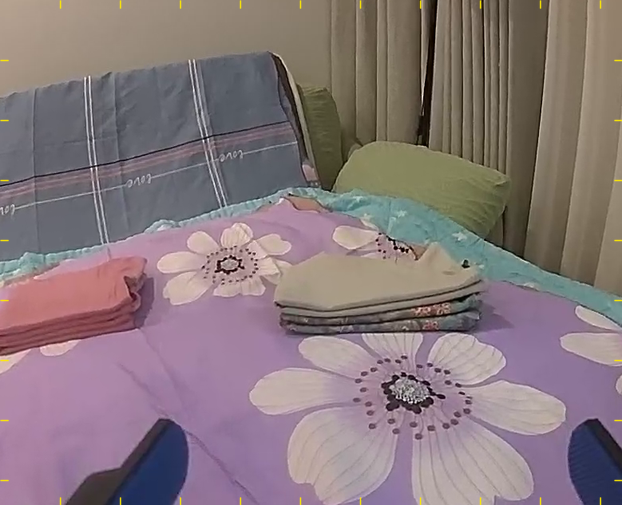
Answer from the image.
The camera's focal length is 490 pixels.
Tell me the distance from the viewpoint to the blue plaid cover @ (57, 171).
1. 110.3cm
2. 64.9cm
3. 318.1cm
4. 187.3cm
1

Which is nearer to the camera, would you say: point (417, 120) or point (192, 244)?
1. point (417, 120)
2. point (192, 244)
2

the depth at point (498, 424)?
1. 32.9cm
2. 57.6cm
1

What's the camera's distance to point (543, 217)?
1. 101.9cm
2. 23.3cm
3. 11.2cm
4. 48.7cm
1

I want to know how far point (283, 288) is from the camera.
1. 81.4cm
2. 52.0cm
2

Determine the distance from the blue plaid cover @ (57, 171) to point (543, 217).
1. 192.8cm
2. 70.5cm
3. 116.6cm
3

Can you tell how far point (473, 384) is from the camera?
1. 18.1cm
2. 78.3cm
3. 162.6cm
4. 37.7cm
4

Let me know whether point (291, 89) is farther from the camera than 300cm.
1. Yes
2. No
2

